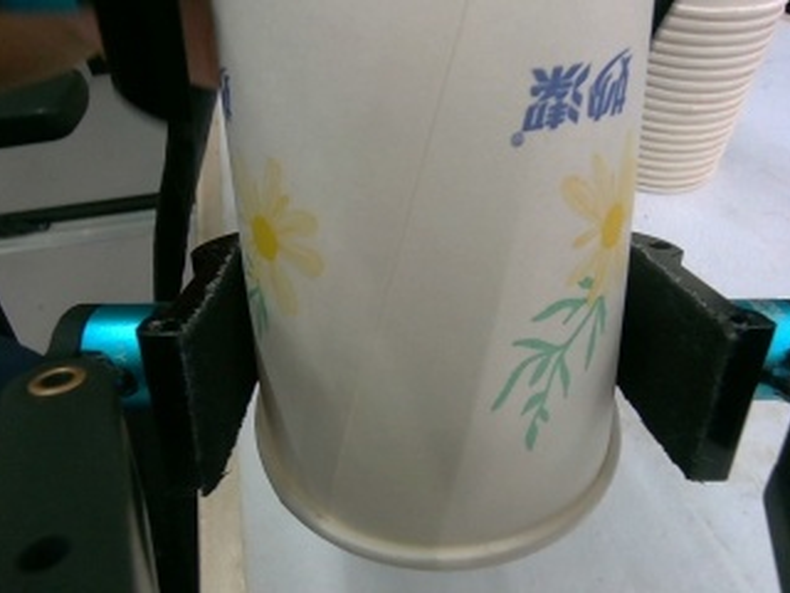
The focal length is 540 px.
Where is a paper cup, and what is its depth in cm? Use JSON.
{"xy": [433, 127], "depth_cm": 6.5}
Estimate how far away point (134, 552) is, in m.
0.048
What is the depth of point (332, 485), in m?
0.089
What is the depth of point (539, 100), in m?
0.065
